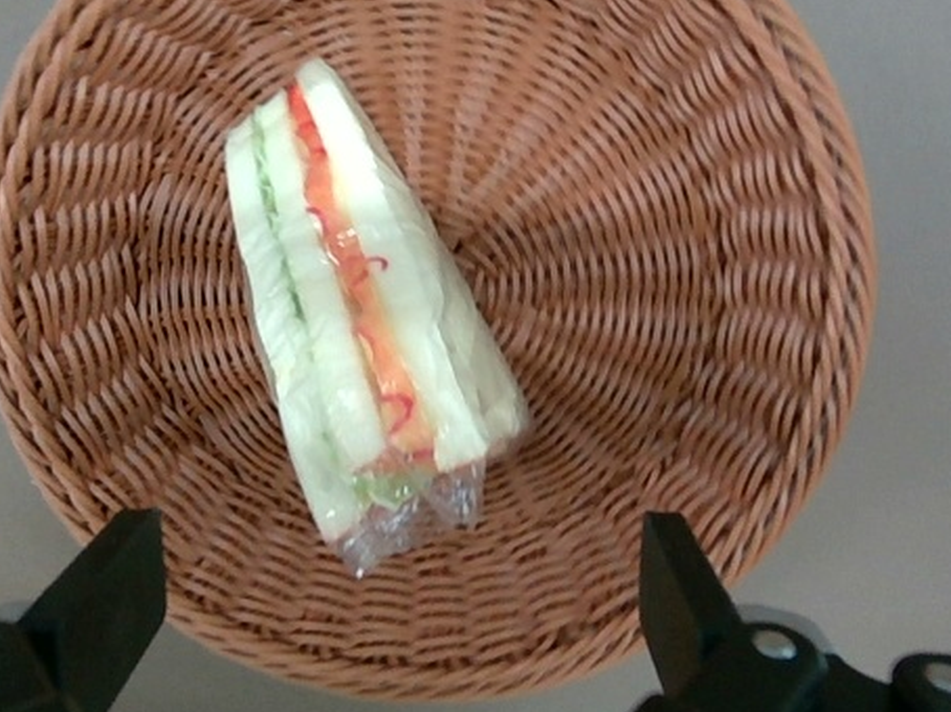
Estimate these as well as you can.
Operator: Would the hand remain short of the basket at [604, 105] following a 6.5 cm forward move along its axis?
(A) Yes
(B) No
Robot: (A)
Operator: Would the jaws have to travel up or down in the wrist-cam image to be aimed directly at the basket?
(A) down
(B) up
Robot: (B)
Operator: Tell me the sideways offset of the basket relative to the end effector.
(A) right: 6 cm
(B) left: 6 cm
Robot: (A)
